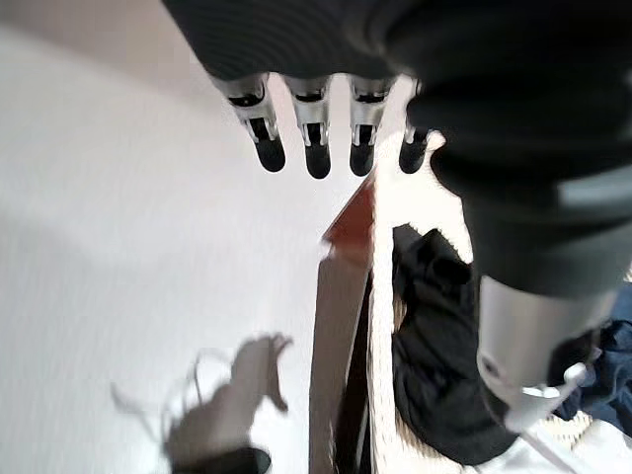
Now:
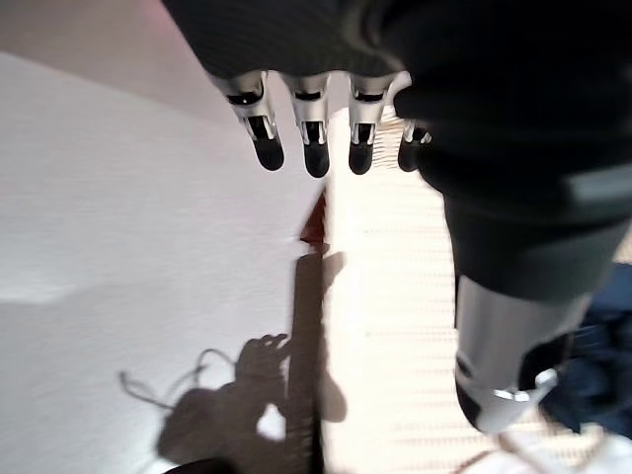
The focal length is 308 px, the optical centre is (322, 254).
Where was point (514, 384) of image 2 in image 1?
on the gripper
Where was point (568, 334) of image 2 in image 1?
on the gripper
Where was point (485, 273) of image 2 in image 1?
on the gripper
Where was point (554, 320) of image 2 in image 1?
on the gripper
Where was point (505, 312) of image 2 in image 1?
on the gripper
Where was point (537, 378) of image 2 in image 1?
on the gripper
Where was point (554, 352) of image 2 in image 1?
on the gripper
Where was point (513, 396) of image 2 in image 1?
on the gripper
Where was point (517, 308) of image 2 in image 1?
on the gripper
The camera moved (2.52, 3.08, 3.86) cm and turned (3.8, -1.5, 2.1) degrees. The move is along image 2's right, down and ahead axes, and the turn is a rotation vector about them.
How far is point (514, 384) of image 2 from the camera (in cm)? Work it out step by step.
In image 1: it moves with the camera, so can't triangulate
Estimated depth ≈ 8.1 cm
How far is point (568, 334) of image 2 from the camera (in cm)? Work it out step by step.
In image 1: it moves with the camera, so can't triangulate
Estimated depth ≈ 7.0 cm
